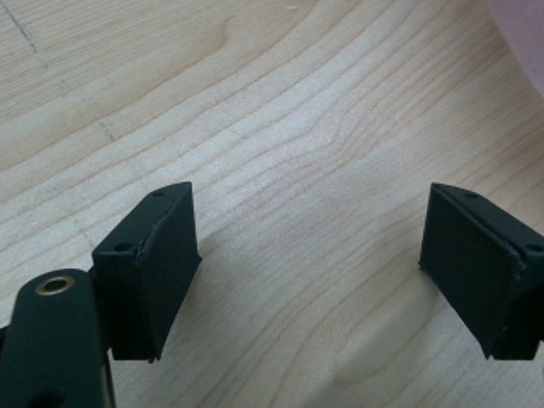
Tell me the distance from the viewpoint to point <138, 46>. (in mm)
146 mm.

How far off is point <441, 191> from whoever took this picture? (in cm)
8.6 cm.

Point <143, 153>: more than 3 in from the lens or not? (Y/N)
Y.

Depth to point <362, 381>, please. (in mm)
93 mm.

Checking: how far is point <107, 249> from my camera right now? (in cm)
6.6 cm.

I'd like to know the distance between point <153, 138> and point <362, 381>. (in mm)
98 mm.

